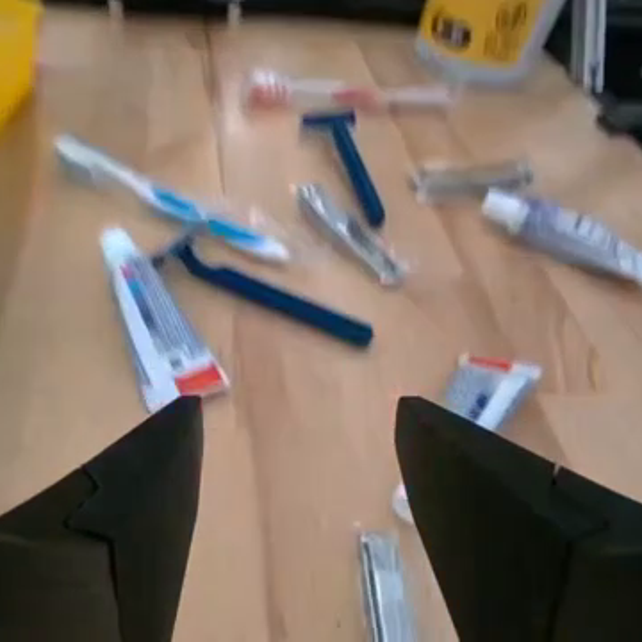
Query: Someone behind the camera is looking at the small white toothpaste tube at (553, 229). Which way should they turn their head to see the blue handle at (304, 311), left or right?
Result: Left
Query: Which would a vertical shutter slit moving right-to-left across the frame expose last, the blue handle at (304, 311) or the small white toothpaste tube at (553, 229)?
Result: The blue handle
